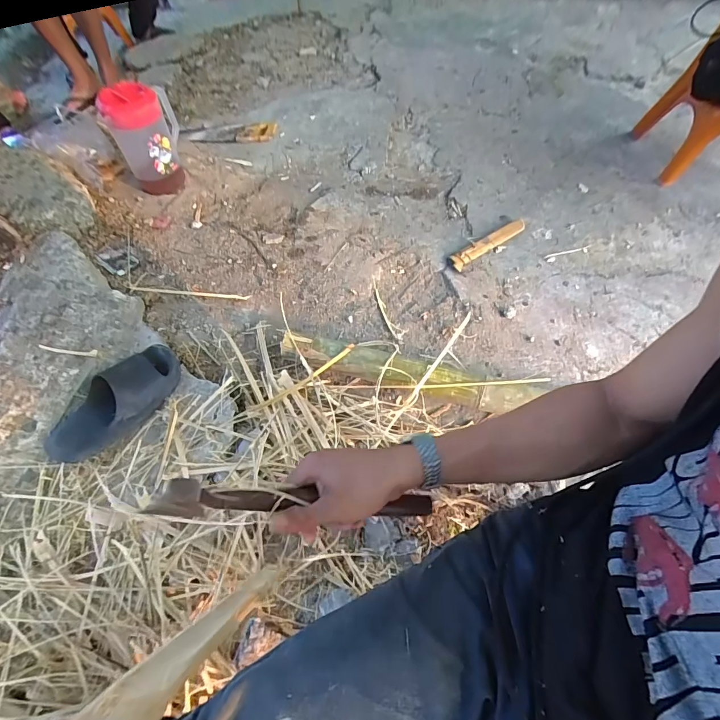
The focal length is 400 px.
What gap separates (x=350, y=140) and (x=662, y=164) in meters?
1.044

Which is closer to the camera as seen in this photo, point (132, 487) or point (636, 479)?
point (636, 479)

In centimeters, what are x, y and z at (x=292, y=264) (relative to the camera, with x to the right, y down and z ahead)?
(-18.8, -26.6, 111.6)

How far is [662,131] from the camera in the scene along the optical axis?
131.5 cm

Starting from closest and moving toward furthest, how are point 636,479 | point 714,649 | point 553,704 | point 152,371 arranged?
point 714,649 → point 553,704 → point 636,479 → point 152,371

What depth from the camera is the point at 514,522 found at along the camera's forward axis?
1.378 ft

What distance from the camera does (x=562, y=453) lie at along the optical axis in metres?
0.399

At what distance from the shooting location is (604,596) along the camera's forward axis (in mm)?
332

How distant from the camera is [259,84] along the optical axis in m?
2.040

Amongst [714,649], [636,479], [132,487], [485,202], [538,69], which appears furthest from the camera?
[538,69]

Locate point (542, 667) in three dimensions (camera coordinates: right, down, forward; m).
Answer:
(0.152, 0.256, 0.332)

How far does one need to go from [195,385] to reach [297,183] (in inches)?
34.93

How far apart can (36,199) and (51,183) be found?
77 millimetres

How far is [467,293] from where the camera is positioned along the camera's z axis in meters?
1.006

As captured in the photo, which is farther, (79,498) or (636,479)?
(79,498)

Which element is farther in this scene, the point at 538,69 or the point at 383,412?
the point at 538,69

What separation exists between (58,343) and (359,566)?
794 millimetres

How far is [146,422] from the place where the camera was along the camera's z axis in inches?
31.62

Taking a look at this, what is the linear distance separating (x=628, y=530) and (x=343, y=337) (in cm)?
70.3

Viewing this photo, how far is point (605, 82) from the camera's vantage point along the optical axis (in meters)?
1.533

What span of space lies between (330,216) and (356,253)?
183 mm

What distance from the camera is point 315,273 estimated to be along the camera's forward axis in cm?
109.2

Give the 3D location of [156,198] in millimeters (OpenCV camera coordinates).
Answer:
(-681, -540, 1336)
